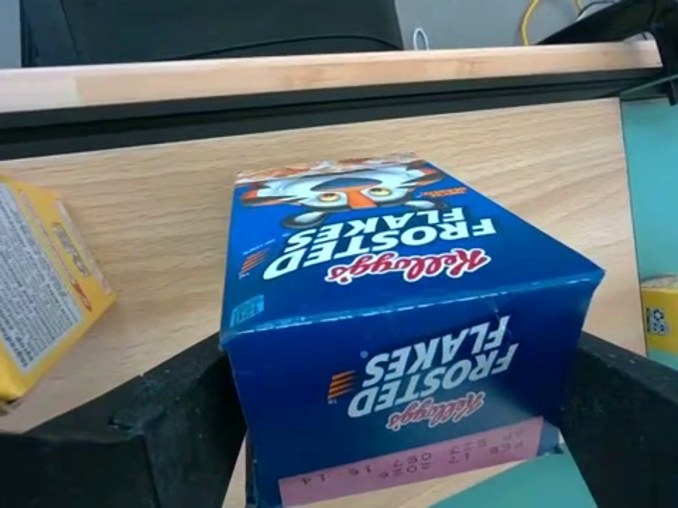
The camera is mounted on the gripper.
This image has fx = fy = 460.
Q1. Depth of the blue cereal box at (383, 311) from the viewer? Tell me briefly.
A1. I'd say 7.9 centimeters.

Q2. For this image, is the camera closer to pixel (219, 100) or not, when compared with pixel (424, 424)?
A2. no

Q3. What depth does the camera see pixel (476, 62) at? Tell me briefly.
A3. It's about 28.9 centimeters away.

Q4. How far does the camera sit from pixel (137, 20)? Tell me briefly.
A4. The depth is 54.5 centimeters.

Q5. What depth would a depth sensor at the camera report for pixel (379, 424)? Tell me briefly.
A5. 8.9 centimeters.

Q6. How long would a straight line from the blue cereal box at (383, 311) to pixel (219, 100) be? Tell me briefly.
A6. Close to 17.6 centimeters.

Q7. Pixel (393, 435) is how far from the camera? Tell me briefly.
A7. Somewhere near 9.2 centimeters.

Q8. Distance of pixel (469, 419) from the lens? Tell me briefly.
A8. Looks like 9.4 centimeters.

